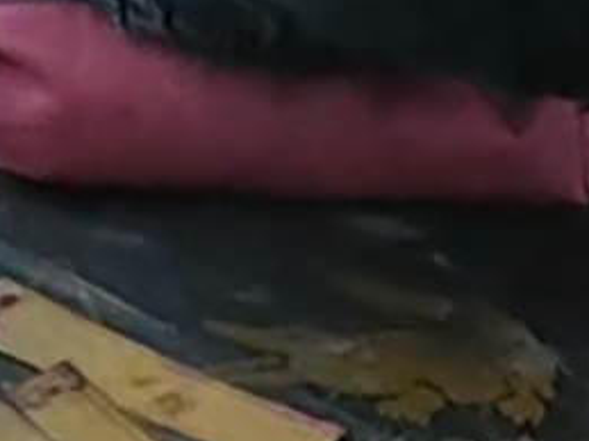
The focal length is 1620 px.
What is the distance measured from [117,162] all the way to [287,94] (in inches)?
2.40

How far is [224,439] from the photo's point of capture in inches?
18.99

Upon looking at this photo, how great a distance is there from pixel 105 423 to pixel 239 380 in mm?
44

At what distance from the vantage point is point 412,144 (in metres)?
0.53

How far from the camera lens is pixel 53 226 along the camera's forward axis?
544mm

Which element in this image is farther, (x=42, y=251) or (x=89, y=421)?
(x=42, y=251)

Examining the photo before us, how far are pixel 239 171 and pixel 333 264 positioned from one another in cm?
4.4

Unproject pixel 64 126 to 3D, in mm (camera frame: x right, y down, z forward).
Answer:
(-74, -31, 527)

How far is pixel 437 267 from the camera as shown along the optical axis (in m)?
0.54

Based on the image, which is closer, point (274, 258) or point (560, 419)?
point (560, 419)

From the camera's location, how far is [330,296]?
52.6 centimetres

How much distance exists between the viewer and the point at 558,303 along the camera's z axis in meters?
0.53

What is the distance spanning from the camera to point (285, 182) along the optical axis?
0.53m

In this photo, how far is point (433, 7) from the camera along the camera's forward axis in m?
0.44

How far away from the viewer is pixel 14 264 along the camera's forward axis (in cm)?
53.0

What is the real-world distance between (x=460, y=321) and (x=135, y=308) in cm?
10.4

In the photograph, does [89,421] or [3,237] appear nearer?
[89,421]

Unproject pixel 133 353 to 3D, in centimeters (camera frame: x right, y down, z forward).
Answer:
(-5.0, 4.1, 50.4)

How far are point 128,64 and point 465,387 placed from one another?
14.8 centimetres

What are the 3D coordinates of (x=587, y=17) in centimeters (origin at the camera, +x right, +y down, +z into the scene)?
(7.7, -5.4, 42.9)

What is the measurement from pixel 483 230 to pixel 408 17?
0.12 meters
